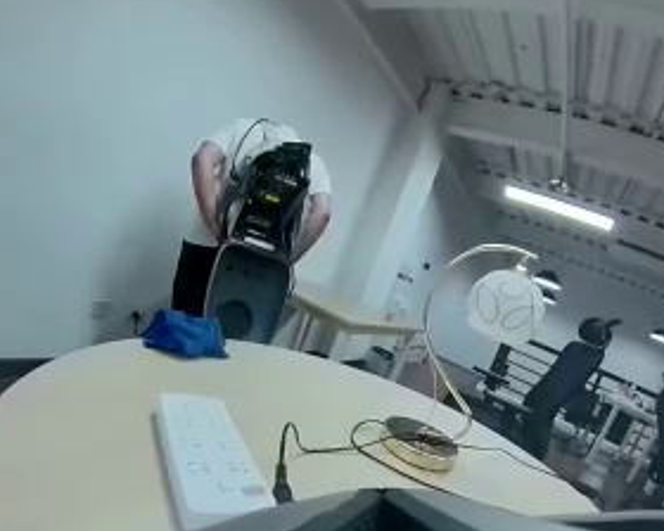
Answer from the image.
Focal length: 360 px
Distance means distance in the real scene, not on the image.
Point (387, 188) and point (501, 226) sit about two hundred forty centimetres from each other.
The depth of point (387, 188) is three hundred centimetres.
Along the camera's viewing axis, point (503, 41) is two hundred nineteen centimetres out.
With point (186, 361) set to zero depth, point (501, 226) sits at three hundred ninety-six centimetres.
